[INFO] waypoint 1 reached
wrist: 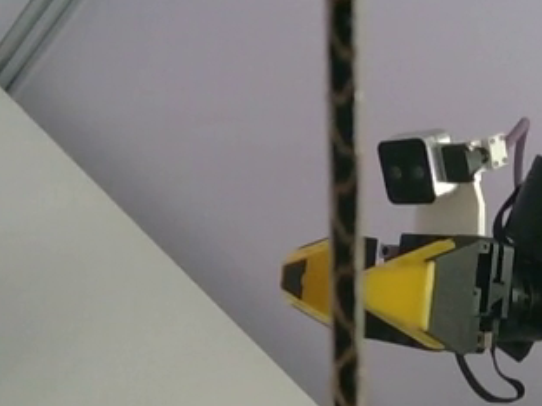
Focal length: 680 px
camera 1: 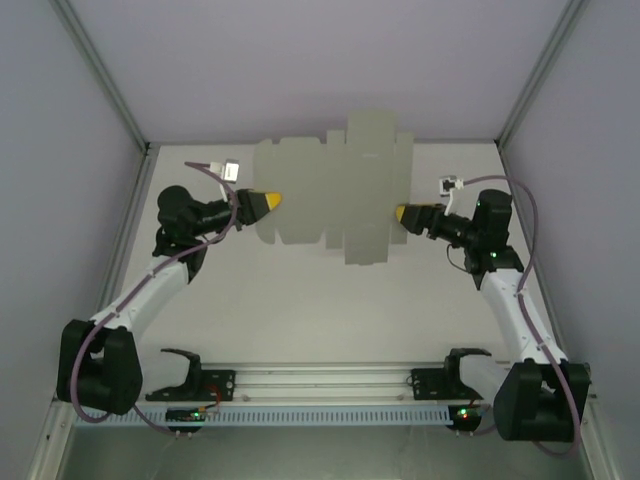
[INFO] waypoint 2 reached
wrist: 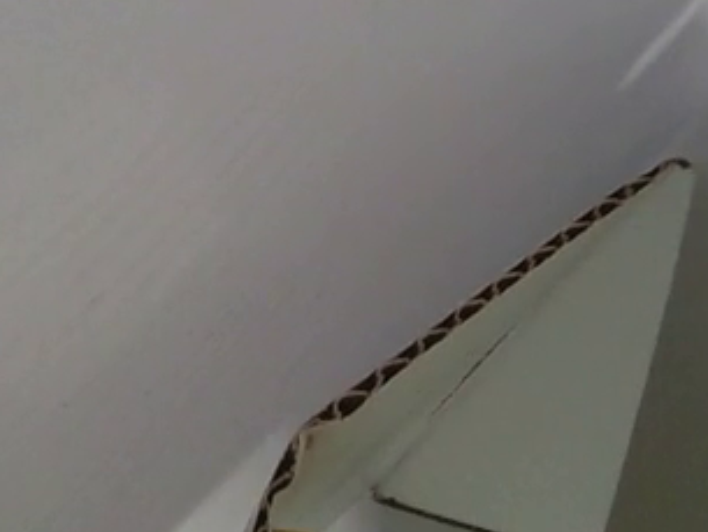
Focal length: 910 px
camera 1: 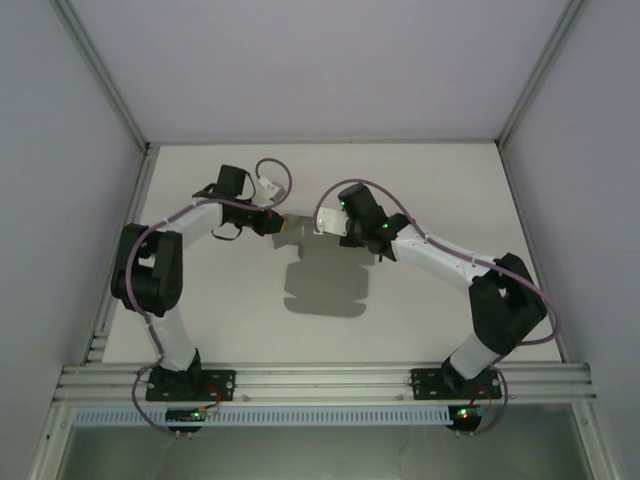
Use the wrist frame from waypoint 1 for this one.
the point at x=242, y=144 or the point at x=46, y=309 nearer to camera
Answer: The point at x=46, y=309
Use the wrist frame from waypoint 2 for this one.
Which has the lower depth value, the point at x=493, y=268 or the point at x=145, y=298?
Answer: The point at x=145, y=298
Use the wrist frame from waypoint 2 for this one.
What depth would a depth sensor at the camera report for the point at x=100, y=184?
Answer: 17.5 centimeters
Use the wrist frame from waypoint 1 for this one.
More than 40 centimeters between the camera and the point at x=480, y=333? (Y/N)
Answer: N
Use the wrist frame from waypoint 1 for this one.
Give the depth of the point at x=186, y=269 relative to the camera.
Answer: 86.3 centimeters
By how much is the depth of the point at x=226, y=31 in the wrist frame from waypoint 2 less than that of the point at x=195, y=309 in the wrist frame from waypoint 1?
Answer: 60.8 centimeters
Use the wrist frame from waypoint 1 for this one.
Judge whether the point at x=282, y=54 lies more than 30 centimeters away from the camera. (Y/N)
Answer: Y
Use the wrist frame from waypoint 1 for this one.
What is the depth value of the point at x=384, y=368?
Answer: 82.3 centimeters
